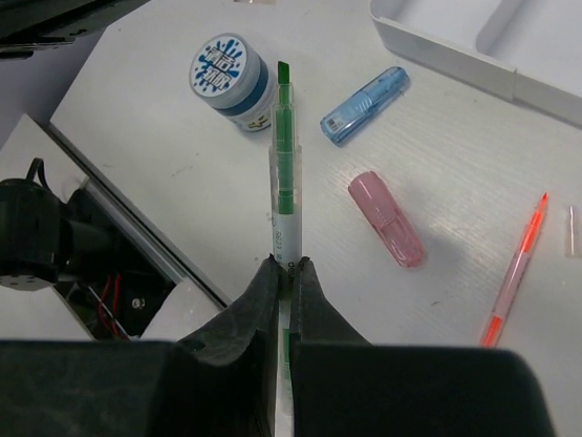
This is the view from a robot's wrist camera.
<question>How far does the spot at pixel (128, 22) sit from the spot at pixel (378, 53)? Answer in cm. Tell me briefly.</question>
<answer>distance from the spot at pixel (378, 53) to the spot at pixel (128, 22) is roughly 36.2 cm</answer>
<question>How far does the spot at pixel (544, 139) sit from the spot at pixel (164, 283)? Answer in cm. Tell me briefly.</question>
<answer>distance from the spot at pixel (164, 283) to the spot at pixel (544, 139) is roughly 35.6 cm</answer>
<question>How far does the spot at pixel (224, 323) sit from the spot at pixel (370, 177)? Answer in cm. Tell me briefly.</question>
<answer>distance from the spot at pixel (370, 177) to the spot at pixel (224, 323) is roughly 26.1 cm</answer>
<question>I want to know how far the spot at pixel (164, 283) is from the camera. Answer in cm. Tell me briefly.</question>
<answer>The z-distance from the camera to the spot at pixel (164, 283) is 41.4 cm.</answer>
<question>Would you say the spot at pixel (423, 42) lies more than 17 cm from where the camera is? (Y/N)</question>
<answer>Y</answer>
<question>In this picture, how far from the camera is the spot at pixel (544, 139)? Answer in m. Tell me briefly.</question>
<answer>Measured from the camera, the spot at pixel (544, 139) is 0.289 m away.</answer>
